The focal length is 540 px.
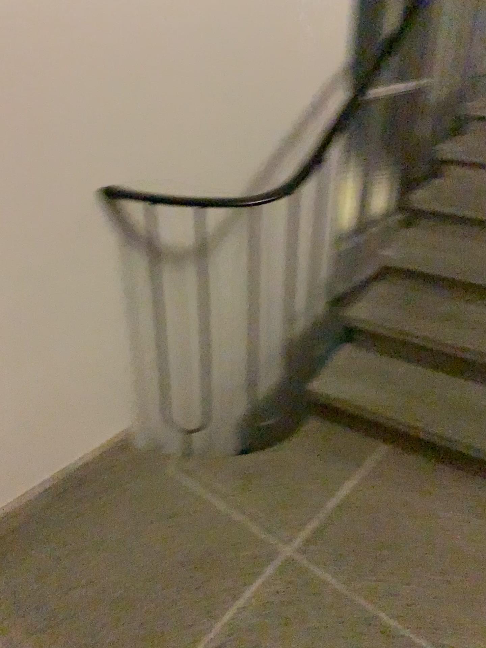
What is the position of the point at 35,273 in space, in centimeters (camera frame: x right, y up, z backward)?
(-55, 12, -144)

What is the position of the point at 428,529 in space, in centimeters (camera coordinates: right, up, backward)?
(56, -64, -162)

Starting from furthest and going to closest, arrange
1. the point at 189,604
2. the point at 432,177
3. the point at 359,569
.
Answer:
the point at 432,177
the point at 359,569
the point at 189,604

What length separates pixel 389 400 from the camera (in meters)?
1.93

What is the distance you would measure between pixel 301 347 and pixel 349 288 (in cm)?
43

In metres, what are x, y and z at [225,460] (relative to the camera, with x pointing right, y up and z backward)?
(-0.06, -0.50, -1.86)

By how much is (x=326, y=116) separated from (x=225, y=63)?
0.77m

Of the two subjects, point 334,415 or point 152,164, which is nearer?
point 152,164

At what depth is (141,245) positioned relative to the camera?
5.62ft

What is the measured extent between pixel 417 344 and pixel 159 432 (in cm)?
105

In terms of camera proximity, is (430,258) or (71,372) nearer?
(71,372)

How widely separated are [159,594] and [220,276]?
1.11 m

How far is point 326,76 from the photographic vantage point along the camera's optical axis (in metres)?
2.24

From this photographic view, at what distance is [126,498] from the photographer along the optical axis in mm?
1701

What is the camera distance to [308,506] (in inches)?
66.2

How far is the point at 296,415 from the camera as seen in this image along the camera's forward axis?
2.98 m

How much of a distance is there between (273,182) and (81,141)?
915 mm

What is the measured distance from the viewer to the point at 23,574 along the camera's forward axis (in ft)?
4.82

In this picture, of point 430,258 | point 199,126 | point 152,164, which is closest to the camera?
point 152,164

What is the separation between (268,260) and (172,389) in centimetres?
69

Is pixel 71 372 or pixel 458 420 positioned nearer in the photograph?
pixel 71 372

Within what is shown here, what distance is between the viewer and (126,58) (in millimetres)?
1445

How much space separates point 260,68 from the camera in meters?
1.88
